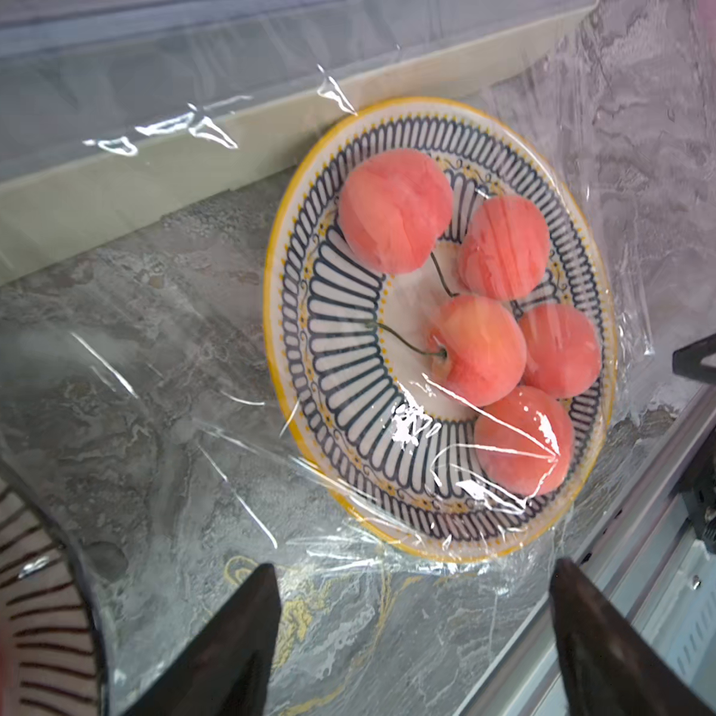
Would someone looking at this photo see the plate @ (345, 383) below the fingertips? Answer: No
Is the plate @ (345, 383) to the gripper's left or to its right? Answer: Left
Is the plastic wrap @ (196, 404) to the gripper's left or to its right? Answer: Left
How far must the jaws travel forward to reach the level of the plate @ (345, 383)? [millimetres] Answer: ~96 millimetres
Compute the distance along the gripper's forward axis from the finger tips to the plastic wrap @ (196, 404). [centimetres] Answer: ~7.2 centimetres
